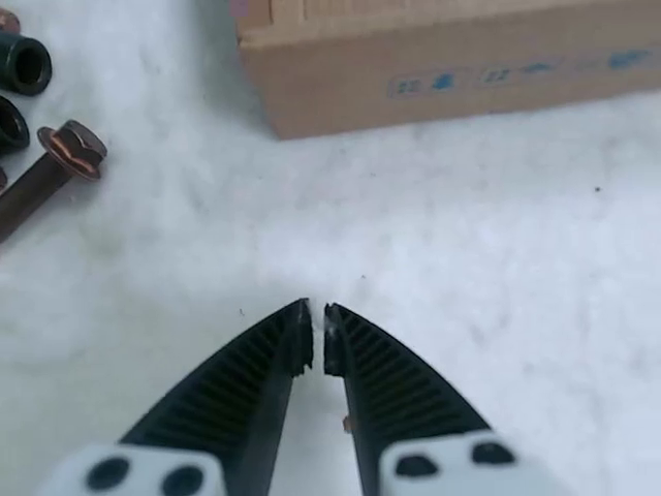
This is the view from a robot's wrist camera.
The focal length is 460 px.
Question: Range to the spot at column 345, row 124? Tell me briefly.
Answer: Looks like 5.4 in.

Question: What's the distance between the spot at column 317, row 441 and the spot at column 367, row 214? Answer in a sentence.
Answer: The distance is about 2.6 in.

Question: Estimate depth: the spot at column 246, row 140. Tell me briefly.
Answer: Approximately 5.7 in.

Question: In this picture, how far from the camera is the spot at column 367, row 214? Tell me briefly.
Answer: Around 5.5 in.

